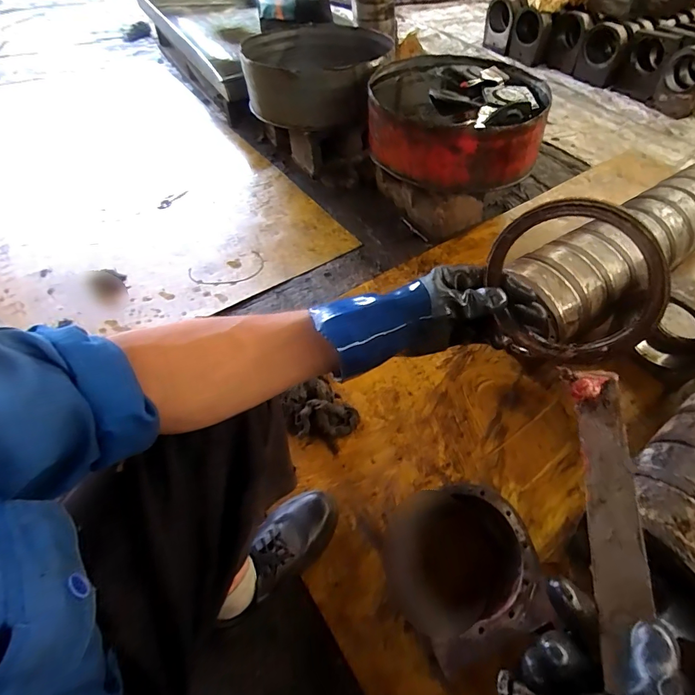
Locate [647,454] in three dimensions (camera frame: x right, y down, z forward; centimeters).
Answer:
(52.0, 18.5, 68.9)

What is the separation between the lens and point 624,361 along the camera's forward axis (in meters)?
0.965

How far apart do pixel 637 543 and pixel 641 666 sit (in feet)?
0.238

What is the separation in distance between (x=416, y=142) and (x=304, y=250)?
457 millimetres

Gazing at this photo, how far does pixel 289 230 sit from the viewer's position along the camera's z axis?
1304 millimetres

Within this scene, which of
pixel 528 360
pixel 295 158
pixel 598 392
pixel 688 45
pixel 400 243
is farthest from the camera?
pixel 688 45

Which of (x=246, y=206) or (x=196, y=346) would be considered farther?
(x=246, y=206)

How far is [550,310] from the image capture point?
84.1 centimetres

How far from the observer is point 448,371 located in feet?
3.291

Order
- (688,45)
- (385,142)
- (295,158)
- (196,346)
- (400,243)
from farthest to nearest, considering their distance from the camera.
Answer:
1. (688,45)
2. (295,158)
3. (400,243)
4. (385,142)
5. (196,346)

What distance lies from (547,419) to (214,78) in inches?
65.24

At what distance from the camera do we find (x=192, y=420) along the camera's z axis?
0.416m

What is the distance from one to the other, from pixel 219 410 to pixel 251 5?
2362 millimetres

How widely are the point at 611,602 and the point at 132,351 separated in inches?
15.84

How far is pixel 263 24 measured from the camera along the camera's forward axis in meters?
1.536

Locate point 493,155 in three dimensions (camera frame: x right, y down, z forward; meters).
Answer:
(0.393, -0.521, 1.030)

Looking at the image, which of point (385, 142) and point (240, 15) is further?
point (240, 15)

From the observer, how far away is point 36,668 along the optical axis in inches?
10.79

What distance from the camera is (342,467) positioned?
2.930 feet

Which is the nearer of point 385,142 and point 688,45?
point 385,142

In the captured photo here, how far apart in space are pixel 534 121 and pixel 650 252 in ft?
3.018

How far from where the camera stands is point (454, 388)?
98.4cm

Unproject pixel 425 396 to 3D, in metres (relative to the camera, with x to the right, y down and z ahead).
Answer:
(0.185, 0.109, 0.980)
